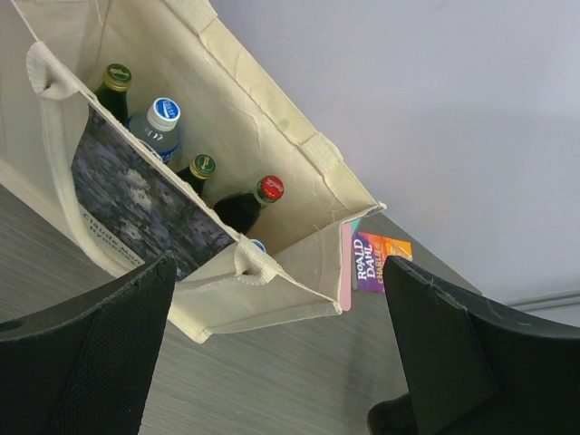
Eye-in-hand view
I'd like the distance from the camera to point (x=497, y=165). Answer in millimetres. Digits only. 683
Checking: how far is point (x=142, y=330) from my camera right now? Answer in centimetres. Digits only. 11.3
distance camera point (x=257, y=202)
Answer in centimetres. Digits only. 39.4
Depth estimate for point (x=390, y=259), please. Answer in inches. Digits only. 5.6
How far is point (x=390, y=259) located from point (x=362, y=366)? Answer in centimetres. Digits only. 60.3
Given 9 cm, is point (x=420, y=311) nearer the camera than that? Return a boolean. False
